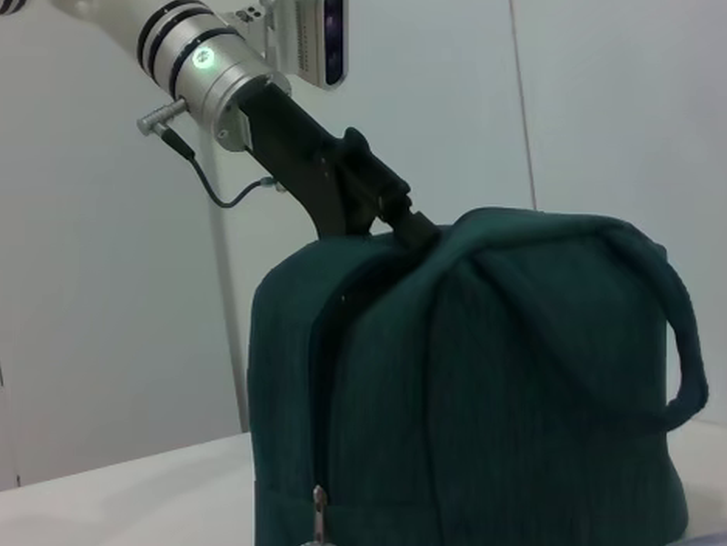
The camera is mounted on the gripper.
Query: Which one's further back, pixel x=515, y=16 or pixel x=639, y=539?
Result: pixel x=515, y=16
Query: For this image, determine the depth of pixel x=403, y=165. Answer in centimetres. Digits only.
Result: 92.1
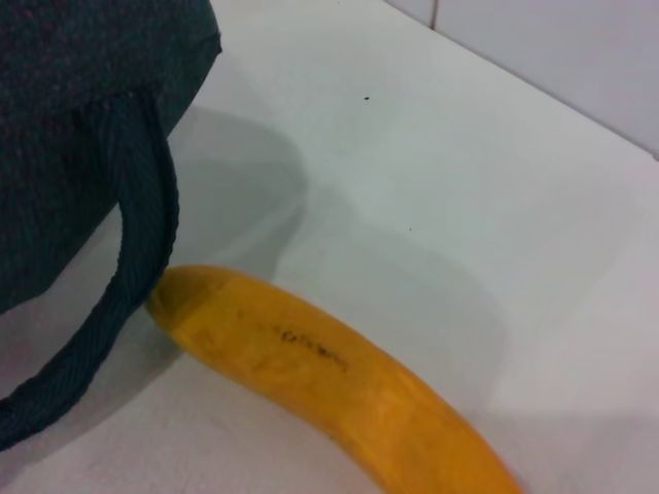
Query: Which one's further back, pixel x=242, y=147 or pixel x=250, y=353?
Result: pixel x=242, y=147
Query: For this image, determine the depth of pixel x=344, y=296. Answer in centimetres. Digits only.
Result: 24.6
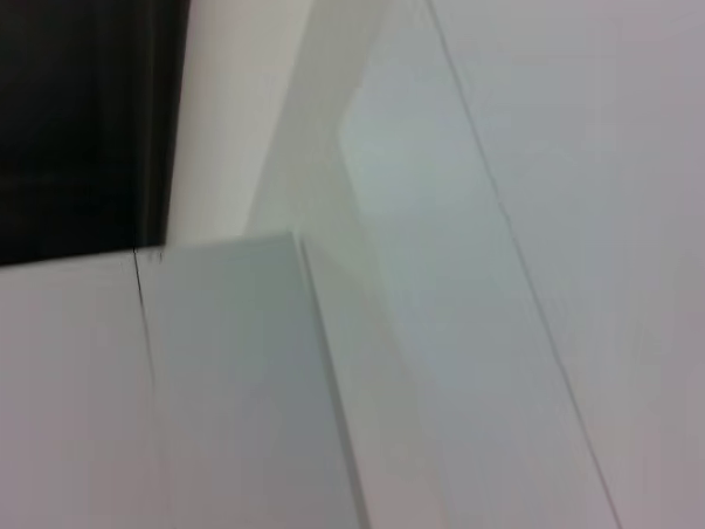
Query: Which one's further back, pixel x=45, y=430 or pixel x=543, y=21?
Result: pixel x=45, y=430
Query: For this image, determine the depth of pixel x=393, y=406. Answer in centimetres. Digits only.
Result: 108.2
